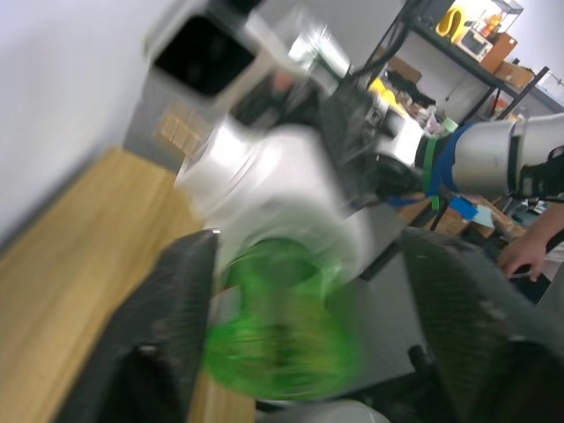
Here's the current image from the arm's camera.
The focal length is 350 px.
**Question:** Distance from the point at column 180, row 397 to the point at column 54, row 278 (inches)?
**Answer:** 14.0

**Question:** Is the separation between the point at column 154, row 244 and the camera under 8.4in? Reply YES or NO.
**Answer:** NO.

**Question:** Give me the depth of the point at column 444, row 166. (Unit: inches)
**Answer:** 11.0

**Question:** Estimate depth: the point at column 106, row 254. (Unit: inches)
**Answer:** 15.6

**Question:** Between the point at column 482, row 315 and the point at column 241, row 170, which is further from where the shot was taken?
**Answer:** point at column 241, row 170

